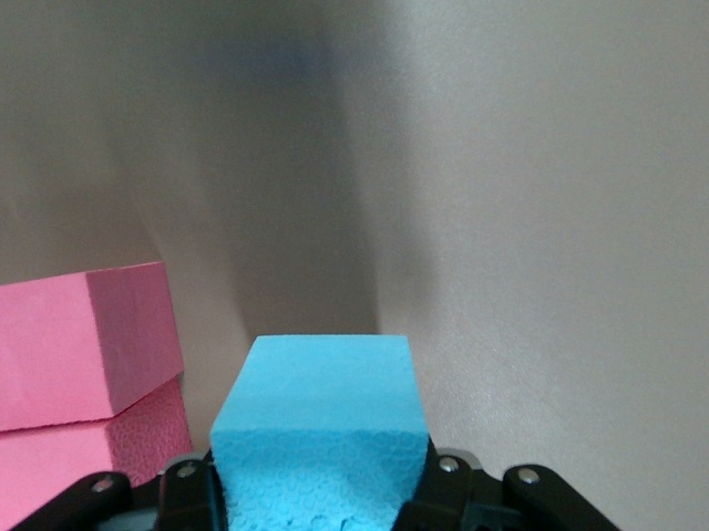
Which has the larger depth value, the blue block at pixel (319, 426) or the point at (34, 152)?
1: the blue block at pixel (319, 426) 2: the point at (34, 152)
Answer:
2
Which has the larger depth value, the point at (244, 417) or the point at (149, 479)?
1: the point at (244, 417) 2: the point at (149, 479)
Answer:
2
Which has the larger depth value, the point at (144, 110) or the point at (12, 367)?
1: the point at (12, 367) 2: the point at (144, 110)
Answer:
2
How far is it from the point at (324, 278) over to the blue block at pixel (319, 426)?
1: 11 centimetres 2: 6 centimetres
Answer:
1
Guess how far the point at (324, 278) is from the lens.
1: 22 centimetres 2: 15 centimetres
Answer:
1
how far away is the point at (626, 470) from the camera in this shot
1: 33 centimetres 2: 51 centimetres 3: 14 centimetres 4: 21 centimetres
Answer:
4
